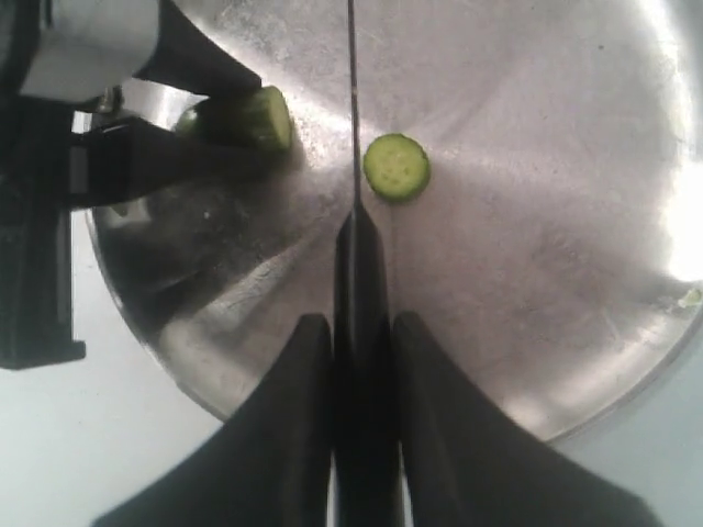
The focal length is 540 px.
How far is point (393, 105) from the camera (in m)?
0.26
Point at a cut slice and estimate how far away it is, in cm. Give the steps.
Position in the image: (395, 167)
Endpoints: (381, 136), (411, 197)
Size in the image = √((411 - 381)² + (197 - 136)²) = 68 px
Physical size ≈ 2.9 cm
Depth = focal length × physical size / size in the image = 540 × 2.9 / 68 = 23.0 cm
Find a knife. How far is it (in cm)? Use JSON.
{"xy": [359, 276], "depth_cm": 12.3}
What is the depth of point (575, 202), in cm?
23.4
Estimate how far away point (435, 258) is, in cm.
24.0
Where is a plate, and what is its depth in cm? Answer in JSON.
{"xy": [527, 286], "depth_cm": 22.9}
